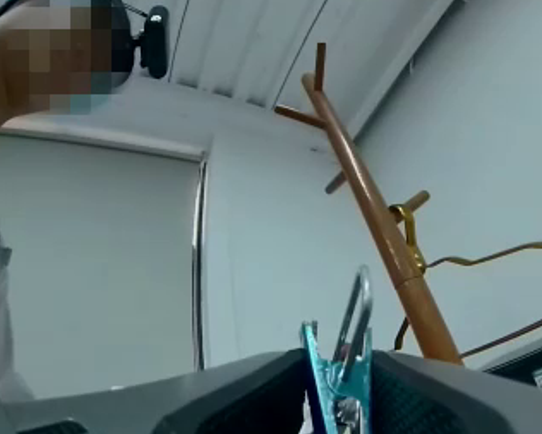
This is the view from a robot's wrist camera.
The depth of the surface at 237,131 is 1.755 m.
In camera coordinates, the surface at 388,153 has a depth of 1.649 m.
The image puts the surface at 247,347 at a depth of 0.872 m.
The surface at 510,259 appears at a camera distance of 0.803 m.
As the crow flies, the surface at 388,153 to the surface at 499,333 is 1.314 m.
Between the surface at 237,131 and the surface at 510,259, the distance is 1.744 m.
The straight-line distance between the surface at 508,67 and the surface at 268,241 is 1.489 m.
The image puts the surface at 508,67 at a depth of 0.840 m.
